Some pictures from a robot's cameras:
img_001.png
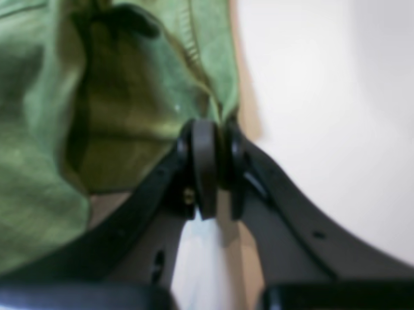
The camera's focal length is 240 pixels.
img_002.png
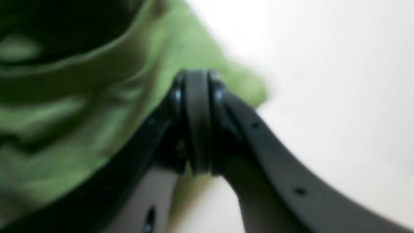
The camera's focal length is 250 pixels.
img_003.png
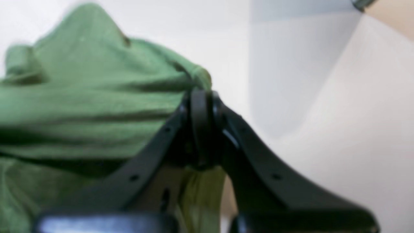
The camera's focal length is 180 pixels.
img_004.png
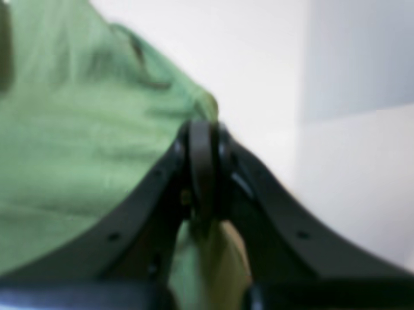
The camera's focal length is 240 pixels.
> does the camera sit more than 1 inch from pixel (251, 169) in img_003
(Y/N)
Y
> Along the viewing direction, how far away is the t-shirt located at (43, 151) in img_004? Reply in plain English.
Its depth is about 6.2 inches.
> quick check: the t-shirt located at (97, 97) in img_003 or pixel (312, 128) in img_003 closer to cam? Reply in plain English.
The t-shirt located at (97, 97) in img_003, I think.
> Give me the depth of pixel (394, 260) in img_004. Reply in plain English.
Somewhere near 6.6 inches.
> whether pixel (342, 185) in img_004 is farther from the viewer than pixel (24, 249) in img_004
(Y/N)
Y
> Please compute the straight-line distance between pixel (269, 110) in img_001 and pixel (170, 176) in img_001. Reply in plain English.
Just about 2.6 inches.
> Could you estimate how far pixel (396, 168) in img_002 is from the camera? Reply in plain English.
Its depth is about 9.2 inches.
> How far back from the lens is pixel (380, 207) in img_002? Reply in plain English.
Roughly 8.9 inches.
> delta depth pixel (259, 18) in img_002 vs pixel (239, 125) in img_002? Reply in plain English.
Depth difference is 5.3 inches.
